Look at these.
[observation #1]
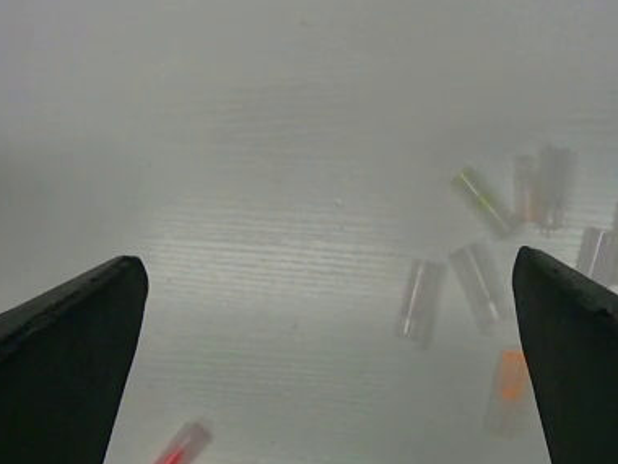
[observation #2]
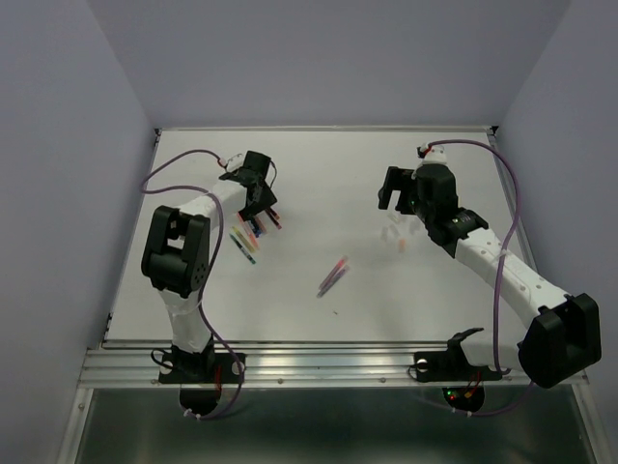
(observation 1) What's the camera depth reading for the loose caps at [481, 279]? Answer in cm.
31.7cm
